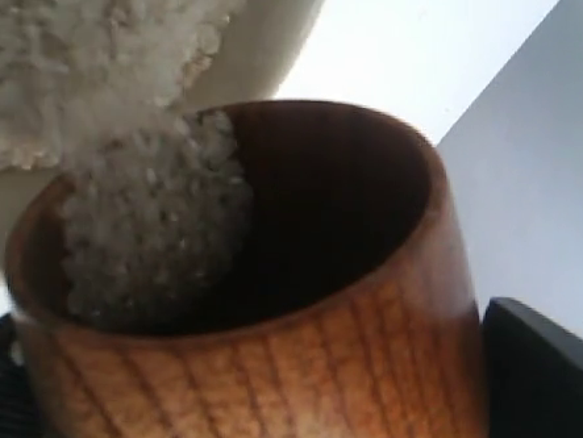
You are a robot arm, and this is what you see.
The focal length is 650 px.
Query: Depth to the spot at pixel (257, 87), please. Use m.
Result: 0.152
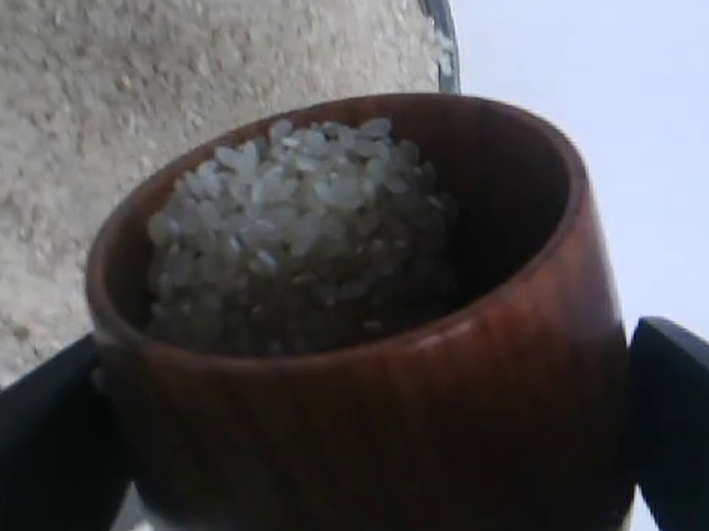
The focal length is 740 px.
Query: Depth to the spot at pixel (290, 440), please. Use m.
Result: 0.076
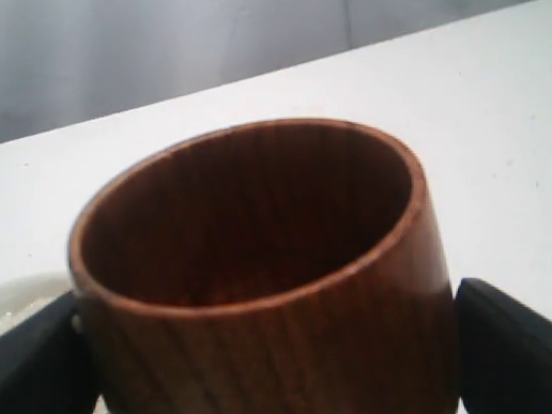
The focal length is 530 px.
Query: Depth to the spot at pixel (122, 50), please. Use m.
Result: 0.684
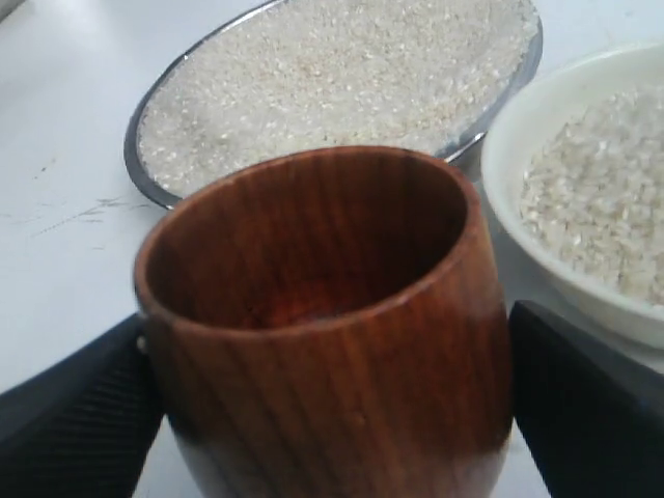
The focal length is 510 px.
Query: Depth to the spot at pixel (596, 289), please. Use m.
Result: 0.137
